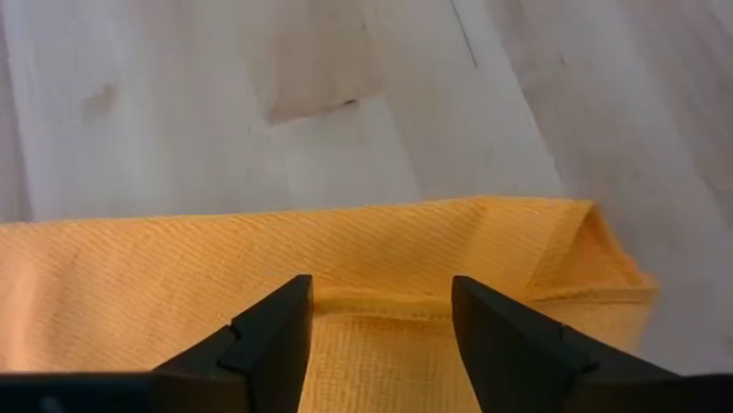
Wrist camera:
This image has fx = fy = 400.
* **tool-frame planar end effector move to the towel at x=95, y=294 (centimeters; use signs: + is right and up):** [-9, -1]
* **the towel along-axis offset from the gripper tips (centimeters):** 1
